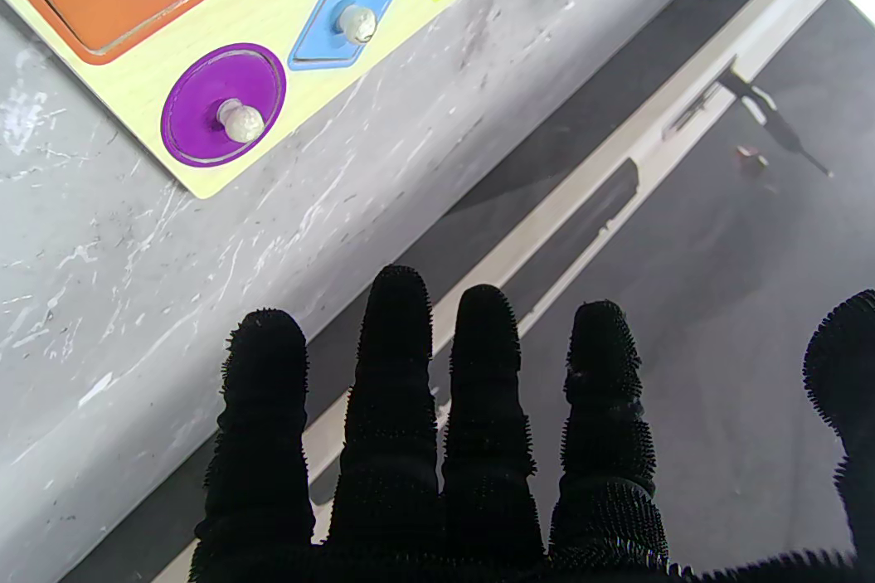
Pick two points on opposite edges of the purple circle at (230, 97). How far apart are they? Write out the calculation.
Actual size ≈ 4.9 cm
Edges: (173, 155), (274, 54)
Size in pixels = √((274 − 173)² + (155 − 54)²) = 143 px
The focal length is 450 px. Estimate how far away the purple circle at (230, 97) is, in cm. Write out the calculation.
Distance = focal length × actual size ÷ size in pixels = 450 × 4.9 ÷ 143 = 15.4 cm
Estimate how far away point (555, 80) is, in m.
0.53
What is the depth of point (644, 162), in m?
0.65
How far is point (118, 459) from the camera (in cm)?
29.5
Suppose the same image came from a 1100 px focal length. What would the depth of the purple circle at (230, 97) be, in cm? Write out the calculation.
Distance = focal length × actual size ÷ size in pixels = 1100 × 4.9 ÷ 143 = 37.7 cm
